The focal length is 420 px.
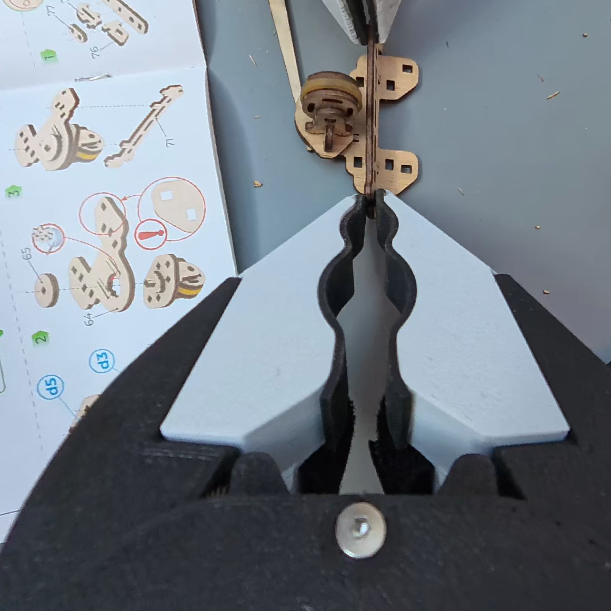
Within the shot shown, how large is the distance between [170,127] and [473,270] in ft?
0.386

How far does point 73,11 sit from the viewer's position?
15.7 centimetres

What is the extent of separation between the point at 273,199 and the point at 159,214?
0.039 metres

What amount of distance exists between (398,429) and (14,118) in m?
0.167

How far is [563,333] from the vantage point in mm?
76

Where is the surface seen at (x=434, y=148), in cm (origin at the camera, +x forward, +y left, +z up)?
(15.5, -5.1, 6.3)

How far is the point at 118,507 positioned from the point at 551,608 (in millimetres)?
54

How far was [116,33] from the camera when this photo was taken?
157 mm

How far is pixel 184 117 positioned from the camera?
0.494 ft

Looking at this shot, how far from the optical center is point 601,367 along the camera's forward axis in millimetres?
70

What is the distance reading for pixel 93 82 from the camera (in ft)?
0.530

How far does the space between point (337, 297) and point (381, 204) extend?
0.115 feet

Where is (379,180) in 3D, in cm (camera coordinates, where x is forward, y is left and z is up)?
(15.5, -2.9, 4.9)

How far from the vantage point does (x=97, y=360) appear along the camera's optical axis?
0.161 metres

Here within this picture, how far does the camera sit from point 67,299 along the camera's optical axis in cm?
15.8

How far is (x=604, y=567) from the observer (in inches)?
1.88

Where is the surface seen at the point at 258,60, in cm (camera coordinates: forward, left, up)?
(15.9, 1.9, 9.8)
